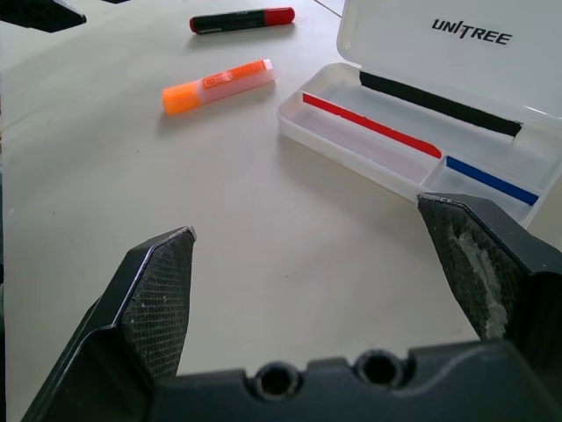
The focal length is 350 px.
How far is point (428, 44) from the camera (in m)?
0.251
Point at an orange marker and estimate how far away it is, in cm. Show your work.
Pixel: (220, 83)
Edge pixels: (162, 104), (272, 70)
Apparent size = sqrt((272 - 162)^2 + (104 - 70)^2) = 115 px
Real size ≈ 10.9 cm
Distance from the camera = focal length * real size / apparent size = 350 * 10.9 / 115 = 33.2 cm
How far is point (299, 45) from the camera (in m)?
0.371
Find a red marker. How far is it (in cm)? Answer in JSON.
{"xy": [241, 18], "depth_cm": 39.2}
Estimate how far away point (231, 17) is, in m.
0.394
